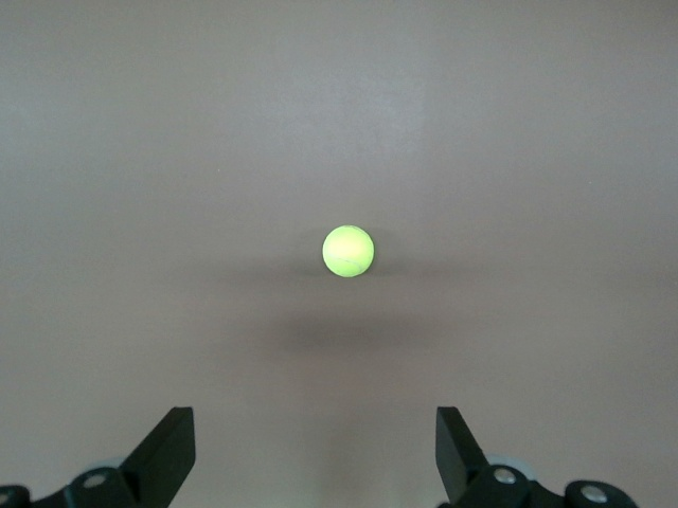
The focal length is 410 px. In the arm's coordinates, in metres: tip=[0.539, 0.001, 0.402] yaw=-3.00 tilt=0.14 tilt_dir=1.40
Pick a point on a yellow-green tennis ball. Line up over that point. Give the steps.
Yellow-green tennis ball: at (346, 248)
Going straight down, the gripper lands at: (346, 245)
Error right in the picture ~ 0.001 m
Error up in the picture ~ -0.003 m
Picture right, in the arm's axes = (cos(yaw), sin(yaw)) = (cos(-3.00), sin(-3.00)) = (-0.990, -0.141)
Picture up, in the arm's axes = (-sin(yaw), cos(yaw)) = (0.141, -0.990)
Move = error right * picture right + error up * picture up = 0.001 * (-0.990, -0.141) + (-0.003) * (0.141, -0.990) = (-0.001, 0.003) m
New position = tip + move = (0.539, 0.001) + (-0.001, 0.003) = (0.538, 0.004) m
Length of the move = sqrt((-0.001)**2 + 0.003**2) = 0.003 m
Already lined up (within 0.02 m)? 0.003 < 0.02, so yes
